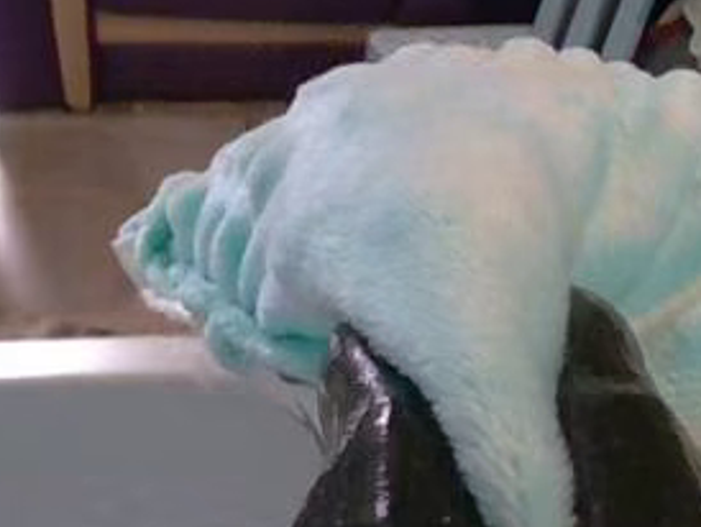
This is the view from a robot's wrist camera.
Depth reading at the surface at (661, 16)? In centimeters, please. Roughly is fine.
=> 131 cm.
Tell me the distance from the viewpoint to the surface at (159, 484). In centimeters, please. Roughly is fine.
=> 38 cm.
Give me the depth of the surface at (523, 477). In centimeters, please. Roughly is fine.
=> 6 cm.
